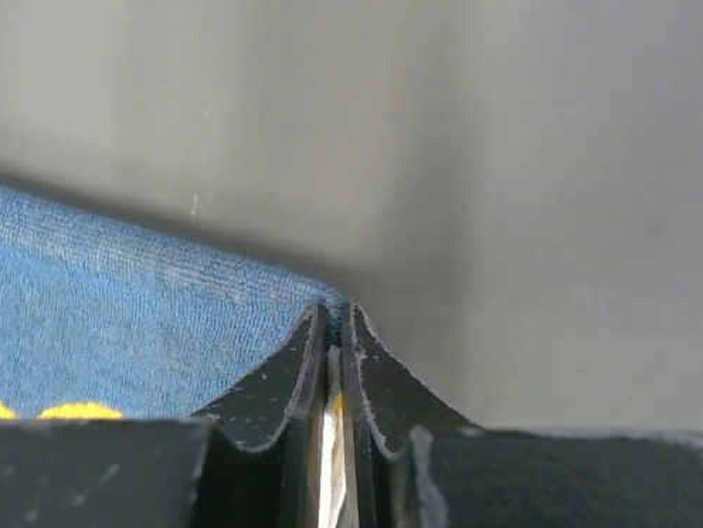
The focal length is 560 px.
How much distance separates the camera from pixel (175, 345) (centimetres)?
I'd estimate 16.4 centimetres.
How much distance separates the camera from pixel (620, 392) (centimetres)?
I'd estimate 14.8 centimetres.
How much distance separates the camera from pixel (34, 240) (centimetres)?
I'd estimate 16.6 centimetres.
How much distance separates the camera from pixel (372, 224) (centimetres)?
I'd estimate 15.6 centimetres.
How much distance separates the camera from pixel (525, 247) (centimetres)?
I'd estimate 14.8 centimetres.
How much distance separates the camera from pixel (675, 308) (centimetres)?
I'd estimate 14.2 centimetres.
